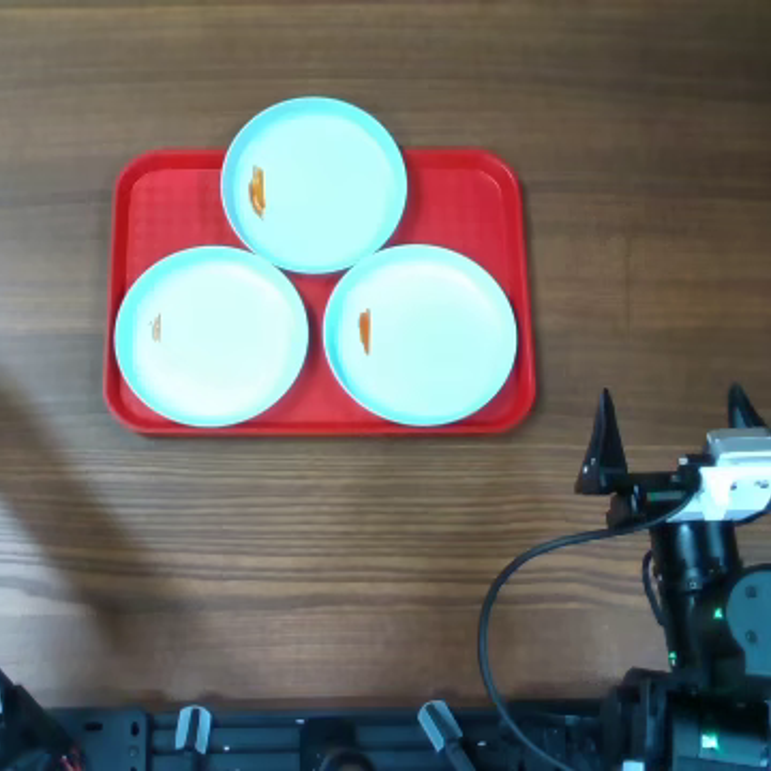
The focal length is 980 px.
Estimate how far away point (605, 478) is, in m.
0.69
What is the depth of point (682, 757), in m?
0.63
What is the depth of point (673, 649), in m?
0.67
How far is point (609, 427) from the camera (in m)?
0.72
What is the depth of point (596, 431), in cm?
74.5
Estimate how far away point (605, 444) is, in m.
0.71
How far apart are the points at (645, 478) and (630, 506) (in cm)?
2.2
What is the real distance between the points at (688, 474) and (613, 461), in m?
0.05
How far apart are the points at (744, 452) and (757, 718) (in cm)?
20.0
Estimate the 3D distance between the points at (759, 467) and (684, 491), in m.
0.07
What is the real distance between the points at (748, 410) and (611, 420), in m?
0.10
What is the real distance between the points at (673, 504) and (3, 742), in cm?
49.4
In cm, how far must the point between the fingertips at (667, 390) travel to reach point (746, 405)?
5.6
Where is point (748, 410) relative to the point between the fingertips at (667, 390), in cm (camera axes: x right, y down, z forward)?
5.1, 1.4, -2.4
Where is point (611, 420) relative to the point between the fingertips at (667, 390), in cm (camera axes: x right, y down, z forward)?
-5.1, 2.2, -2.7
